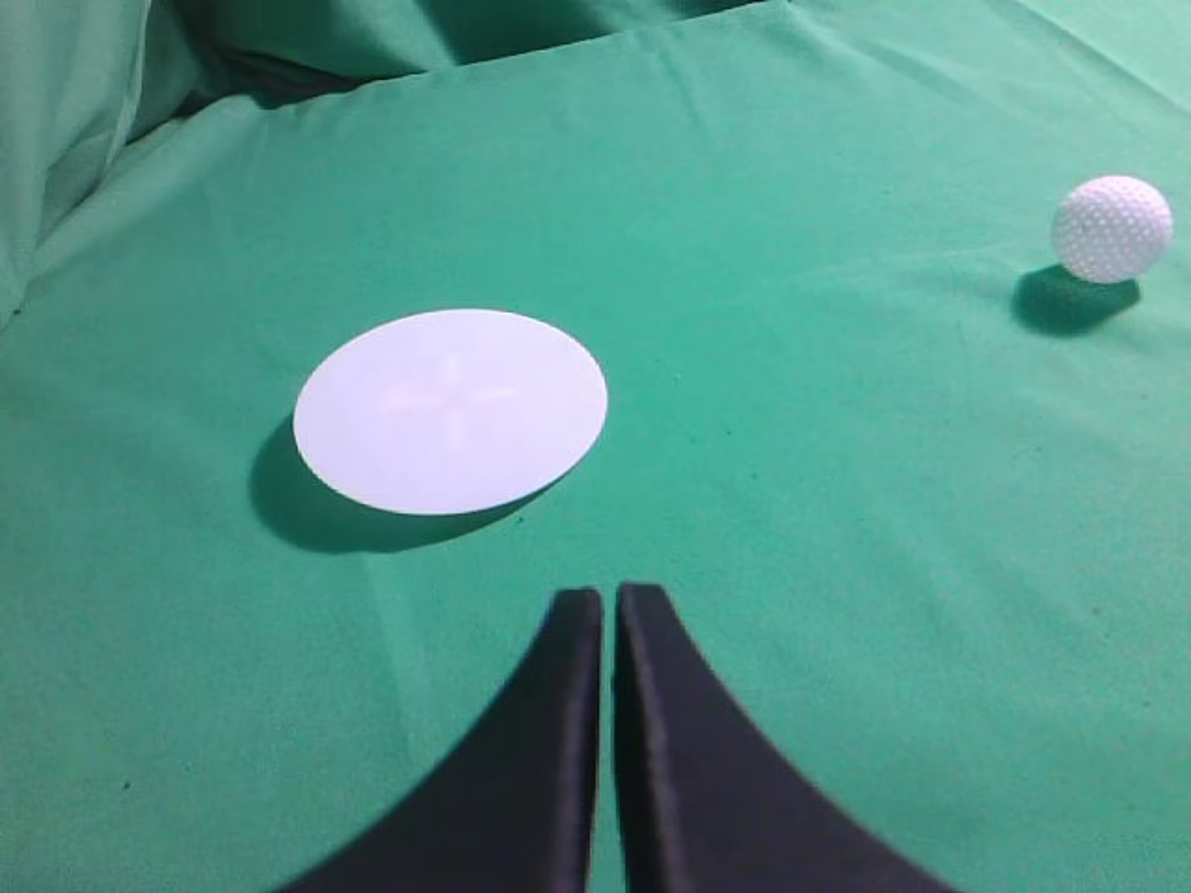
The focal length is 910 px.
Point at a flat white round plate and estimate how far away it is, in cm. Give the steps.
Pixel: (451, 412)
Edge pixels: (294, 412), (605, 412)
Size in the image = 605 − 294 = 311 px
Real size ≈ 11.8 cm
Distance from the camera = focal length × real size / size in the image = 910 × 11.8 / 311 = 34.5 cm
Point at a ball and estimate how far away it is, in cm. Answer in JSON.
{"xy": [1111, 227], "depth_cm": 33.4}
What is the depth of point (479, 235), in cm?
46.9
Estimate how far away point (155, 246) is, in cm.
51.4
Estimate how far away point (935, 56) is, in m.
0.55
